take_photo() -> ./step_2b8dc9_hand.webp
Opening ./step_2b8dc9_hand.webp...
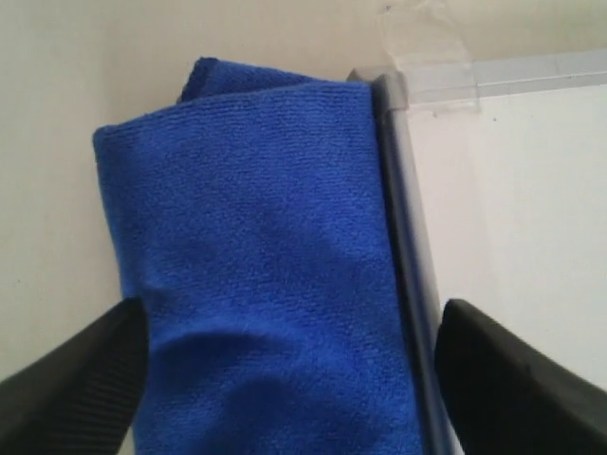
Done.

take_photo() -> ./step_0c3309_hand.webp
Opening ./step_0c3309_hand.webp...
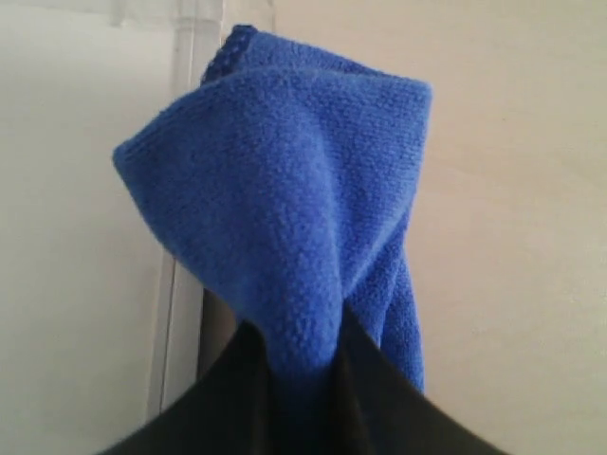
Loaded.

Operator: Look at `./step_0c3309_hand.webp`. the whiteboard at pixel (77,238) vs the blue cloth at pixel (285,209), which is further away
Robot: the whiteboard
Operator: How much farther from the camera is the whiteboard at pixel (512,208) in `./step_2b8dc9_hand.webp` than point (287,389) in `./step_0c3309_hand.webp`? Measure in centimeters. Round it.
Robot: 8 centimetres
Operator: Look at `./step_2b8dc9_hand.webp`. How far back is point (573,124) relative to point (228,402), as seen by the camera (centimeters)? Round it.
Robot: around 5 centimetres
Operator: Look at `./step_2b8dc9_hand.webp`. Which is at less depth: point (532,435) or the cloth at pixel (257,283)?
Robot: point (532,435)
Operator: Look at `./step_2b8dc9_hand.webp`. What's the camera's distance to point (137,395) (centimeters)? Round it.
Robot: around 9 centimetres
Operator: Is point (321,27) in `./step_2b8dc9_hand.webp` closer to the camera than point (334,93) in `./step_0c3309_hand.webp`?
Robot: no
